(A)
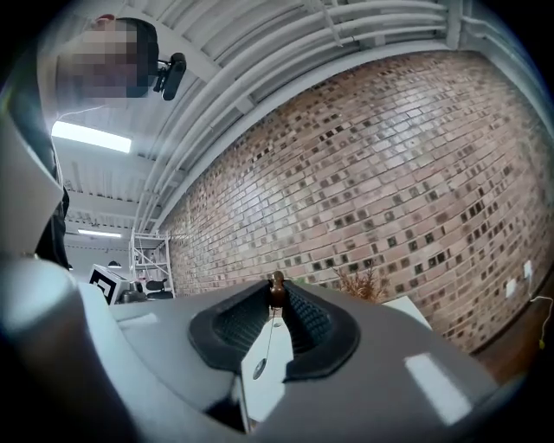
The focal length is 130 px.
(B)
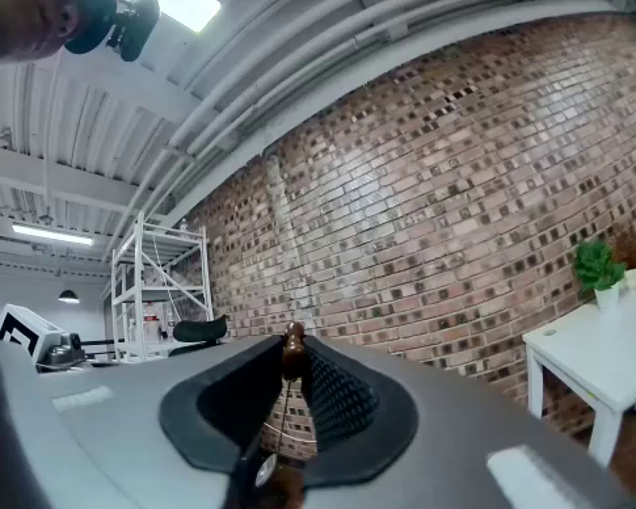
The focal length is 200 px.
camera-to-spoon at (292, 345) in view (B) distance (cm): 10.2
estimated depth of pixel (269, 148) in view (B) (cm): 137.7
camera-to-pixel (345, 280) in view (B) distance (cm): 102.5
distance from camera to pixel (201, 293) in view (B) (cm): 154.0
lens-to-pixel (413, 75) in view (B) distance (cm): 89.6
